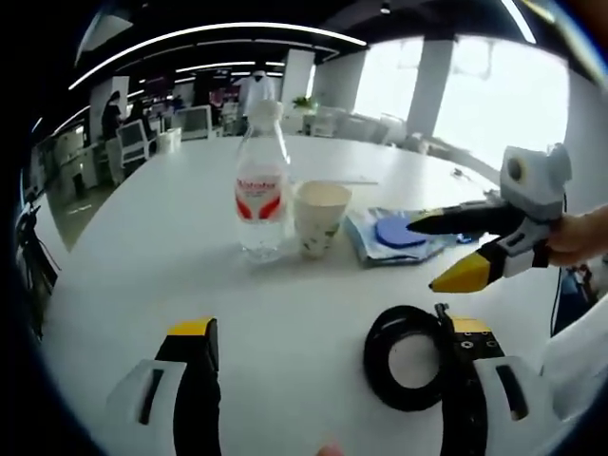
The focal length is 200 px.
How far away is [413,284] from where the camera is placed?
24.2cm

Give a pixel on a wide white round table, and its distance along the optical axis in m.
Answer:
(285, 313), 0.185 m

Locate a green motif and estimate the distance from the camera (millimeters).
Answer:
(332,230), 230 millimeters

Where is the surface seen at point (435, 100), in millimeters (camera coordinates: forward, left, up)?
(1998, -1536, 1847)

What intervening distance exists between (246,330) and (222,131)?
285.2cm

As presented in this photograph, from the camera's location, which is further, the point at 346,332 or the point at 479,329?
the point at 346,332

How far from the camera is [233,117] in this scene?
2.146 m

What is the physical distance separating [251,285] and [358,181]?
0.390m

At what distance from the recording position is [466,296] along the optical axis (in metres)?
0.231

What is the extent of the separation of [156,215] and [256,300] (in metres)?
0.267

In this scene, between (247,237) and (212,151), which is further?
(212,151)

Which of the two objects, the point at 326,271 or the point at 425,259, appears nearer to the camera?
the point at 326,271

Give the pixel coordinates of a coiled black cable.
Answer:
[408,356]

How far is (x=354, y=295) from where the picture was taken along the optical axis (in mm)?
216

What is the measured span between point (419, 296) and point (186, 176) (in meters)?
0.547

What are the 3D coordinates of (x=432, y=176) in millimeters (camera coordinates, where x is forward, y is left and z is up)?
(752, -468, 251)

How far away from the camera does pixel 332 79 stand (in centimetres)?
424.3

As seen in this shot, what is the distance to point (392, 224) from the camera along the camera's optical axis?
329 mm

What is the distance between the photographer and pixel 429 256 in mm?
297

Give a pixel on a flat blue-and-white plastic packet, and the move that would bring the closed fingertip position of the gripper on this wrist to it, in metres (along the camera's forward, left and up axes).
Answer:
[378,252], offset (0.139, -0.076, 0.027)

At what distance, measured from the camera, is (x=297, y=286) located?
21.5 cm
